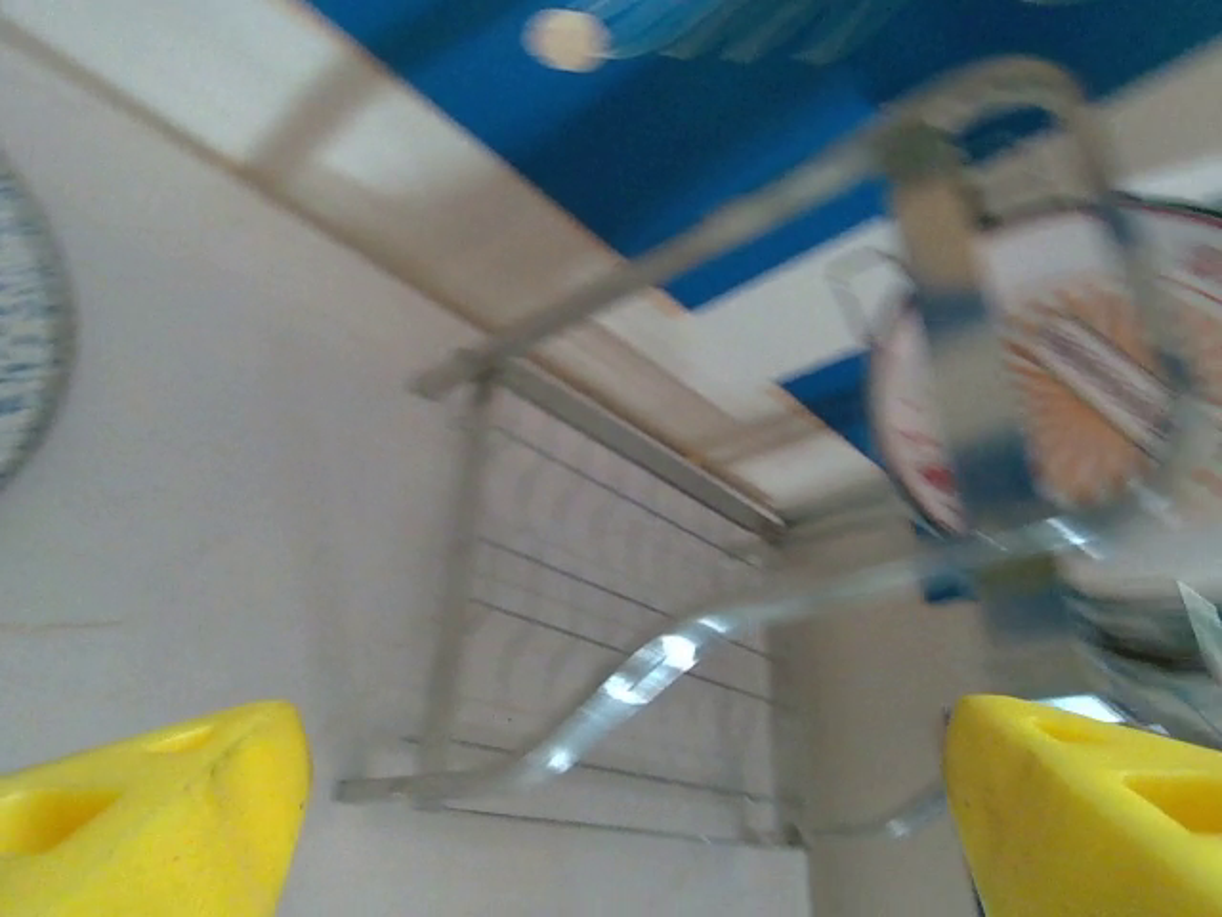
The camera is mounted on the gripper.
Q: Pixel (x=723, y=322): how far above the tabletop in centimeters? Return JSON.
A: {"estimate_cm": 13.8}
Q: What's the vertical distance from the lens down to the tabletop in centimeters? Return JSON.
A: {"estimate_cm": 40.3}
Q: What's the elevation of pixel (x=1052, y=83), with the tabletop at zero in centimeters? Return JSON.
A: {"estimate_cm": 39.9}
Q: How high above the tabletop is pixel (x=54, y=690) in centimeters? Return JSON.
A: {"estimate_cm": 0.0}
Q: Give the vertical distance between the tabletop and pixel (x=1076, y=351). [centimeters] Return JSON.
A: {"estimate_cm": 37.4}
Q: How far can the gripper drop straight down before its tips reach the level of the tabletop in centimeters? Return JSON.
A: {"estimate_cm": 33.8}
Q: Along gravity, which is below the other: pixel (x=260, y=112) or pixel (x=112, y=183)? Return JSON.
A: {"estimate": "pixel (x=112, y=183)"}
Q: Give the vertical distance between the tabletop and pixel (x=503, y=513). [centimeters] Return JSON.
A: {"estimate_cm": 3.5}
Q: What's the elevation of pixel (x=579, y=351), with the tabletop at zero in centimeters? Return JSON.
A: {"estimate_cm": 2.5}
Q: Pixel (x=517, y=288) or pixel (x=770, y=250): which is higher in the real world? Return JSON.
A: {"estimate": "pixel (x=770, y=250)"}
